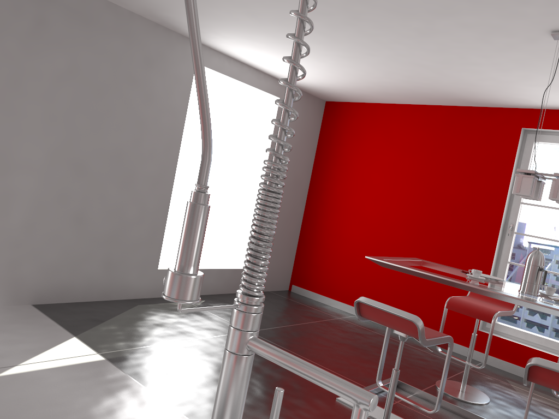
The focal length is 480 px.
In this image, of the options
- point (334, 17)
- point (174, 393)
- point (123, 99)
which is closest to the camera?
point (174, 393)

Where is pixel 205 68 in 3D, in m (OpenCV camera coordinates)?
(-0.76, -1.45, 4.97)

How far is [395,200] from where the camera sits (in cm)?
569

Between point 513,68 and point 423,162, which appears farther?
point 423,162

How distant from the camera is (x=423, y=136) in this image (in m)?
5.54

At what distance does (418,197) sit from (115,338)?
140 inches

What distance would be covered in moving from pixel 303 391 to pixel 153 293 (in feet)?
7.14

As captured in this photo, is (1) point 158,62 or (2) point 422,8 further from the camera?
(1) point 158,62

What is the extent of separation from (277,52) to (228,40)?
47 centimetres

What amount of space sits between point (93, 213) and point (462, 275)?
10.1ft

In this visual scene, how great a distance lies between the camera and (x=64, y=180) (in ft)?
13.2

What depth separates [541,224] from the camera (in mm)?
4791

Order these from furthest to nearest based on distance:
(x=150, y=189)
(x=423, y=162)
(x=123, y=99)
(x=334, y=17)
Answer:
(x=423, y=162)
(x=150, y=189)
(x=123, y=99)
(x=334, y=17)

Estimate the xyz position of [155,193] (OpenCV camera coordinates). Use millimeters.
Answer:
(-1210, -152, 4716)

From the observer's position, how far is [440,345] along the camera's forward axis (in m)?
2.67

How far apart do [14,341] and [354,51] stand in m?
3.39

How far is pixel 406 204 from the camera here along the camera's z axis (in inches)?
220

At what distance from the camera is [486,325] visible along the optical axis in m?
5.02

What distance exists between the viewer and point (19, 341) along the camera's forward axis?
3.24m

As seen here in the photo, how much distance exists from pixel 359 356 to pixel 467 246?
1.76m

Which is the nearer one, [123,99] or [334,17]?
[334,17]

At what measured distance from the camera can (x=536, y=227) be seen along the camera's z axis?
4.82 metres

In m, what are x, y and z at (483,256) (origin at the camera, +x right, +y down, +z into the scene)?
(2.10, 0.49, 5.00)
